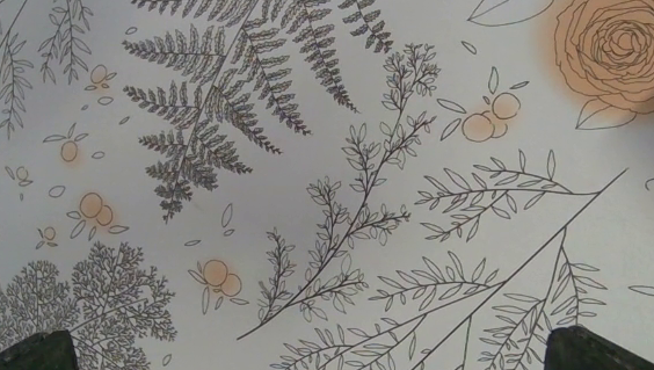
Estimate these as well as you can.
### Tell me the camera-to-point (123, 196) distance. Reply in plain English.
That's 19.3 cm.

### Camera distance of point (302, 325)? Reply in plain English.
Estimated at 17.7 cm.

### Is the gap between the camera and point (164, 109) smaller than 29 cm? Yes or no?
Yes.

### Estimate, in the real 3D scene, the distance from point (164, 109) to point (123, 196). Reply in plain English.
Estimated: 3.8 cm.

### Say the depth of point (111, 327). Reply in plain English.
It's about 19.6 cm away.

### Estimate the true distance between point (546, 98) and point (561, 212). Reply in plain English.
approx 3.5 cm

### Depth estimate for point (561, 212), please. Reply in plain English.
About 15.6 cm.

